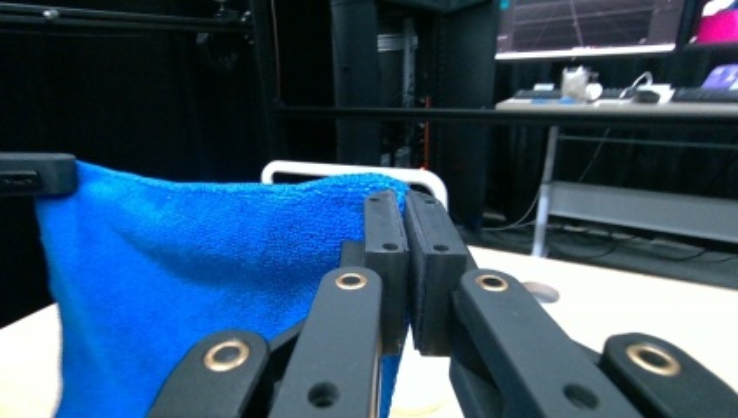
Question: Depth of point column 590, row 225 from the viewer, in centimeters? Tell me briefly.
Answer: In camera coordinates, point column 590, row 225 has a depth of 191.7 cm.

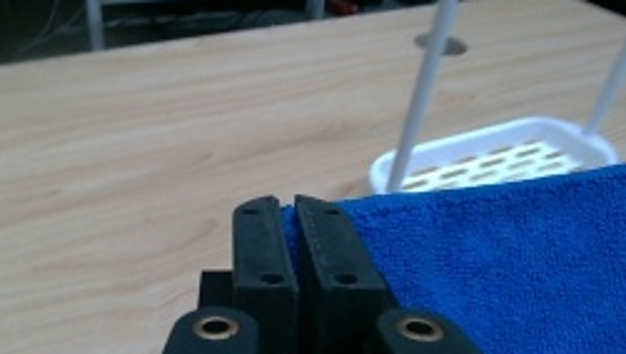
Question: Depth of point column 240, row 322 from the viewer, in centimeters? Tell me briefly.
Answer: In camera coordinates, point column 240, row 322 has a depth of 7.1 cm.

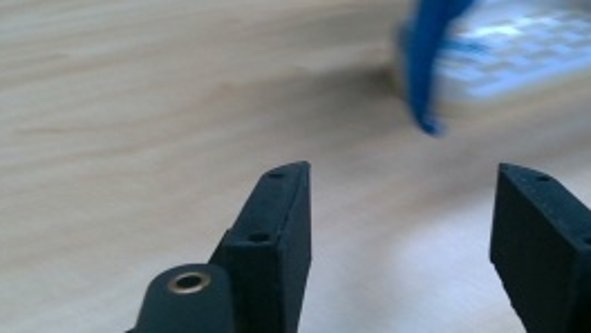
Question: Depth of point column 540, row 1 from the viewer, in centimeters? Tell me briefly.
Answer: In camera coordinates, point column 540, row 1 has a depth of 29.0 cm.

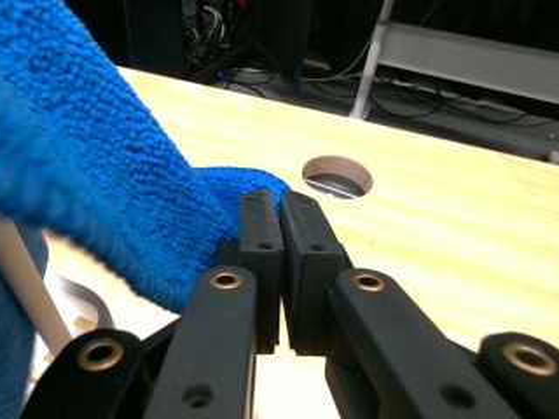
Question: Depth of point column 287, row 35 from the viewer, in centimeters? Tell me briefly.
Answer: In camera coordinates, point column 287, row 35 has a depth of 146.3 cm.

